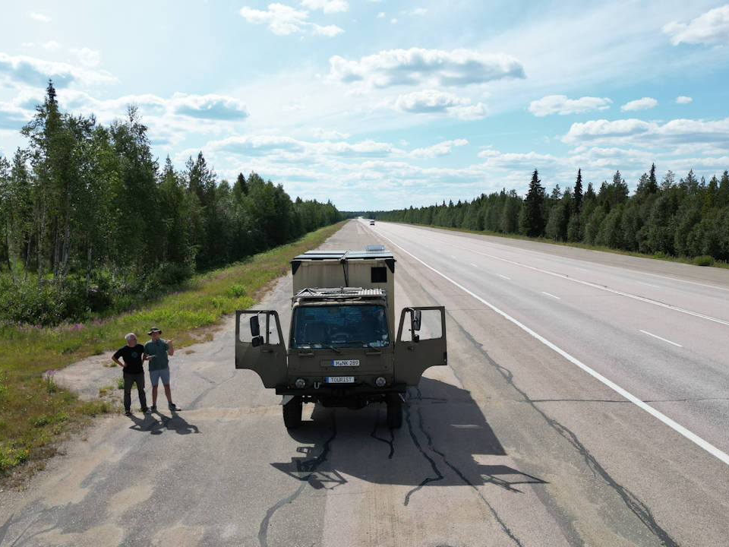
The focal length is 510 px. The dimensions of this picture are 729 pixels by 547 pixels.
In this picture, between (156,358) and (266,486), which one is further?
(156,358)

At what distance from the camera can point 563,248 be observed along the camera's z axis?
57430mm

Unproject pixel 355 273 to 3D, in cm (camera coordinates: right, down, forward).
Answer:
(-19, 1, 948)

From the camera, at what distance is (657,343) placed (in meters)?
12.9

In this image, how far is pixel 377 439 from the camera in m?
7.53

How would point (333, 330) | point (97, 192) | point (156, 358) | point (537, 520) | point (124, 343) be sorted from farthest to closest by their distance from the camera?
point (97, 192), point (124, 343), point (156, 358), point (333, 330), point (537, 520)

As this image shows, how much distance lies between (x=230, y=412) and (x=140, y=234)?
26.0 m

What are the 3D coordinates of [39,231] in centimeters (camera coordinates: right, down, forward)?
(-1920, -248, 2925)

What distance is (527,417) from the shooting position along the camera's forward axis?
26.9 ft

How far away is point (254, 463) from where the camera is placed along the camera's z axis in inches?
267

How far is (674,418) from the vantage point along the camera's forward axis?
7.95 m

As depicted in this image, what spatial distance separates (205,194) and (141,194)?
23.6 metres

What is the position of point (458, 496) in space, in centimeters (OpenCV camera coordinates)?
(107, 255, 582)

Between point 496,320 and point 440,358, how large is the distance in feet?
30.4

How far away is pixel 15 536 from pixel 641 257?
47.4 m

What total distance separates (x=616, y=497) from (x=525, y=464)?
1.15 meters

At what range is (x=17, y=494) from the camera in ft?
19.9

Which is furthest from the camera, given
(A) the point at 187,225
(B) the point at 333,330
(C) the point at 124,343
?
(A) the point at 187,225

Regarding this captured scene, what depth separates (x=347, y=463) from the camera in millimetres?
6745

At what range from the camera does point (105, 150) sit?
2600cm

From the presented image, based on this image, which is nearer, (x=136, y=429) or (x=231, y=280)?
(x=136, y=429)

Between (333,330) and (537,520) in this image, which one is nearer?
(537,520)

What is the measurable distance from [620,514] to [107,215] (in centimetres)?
2800
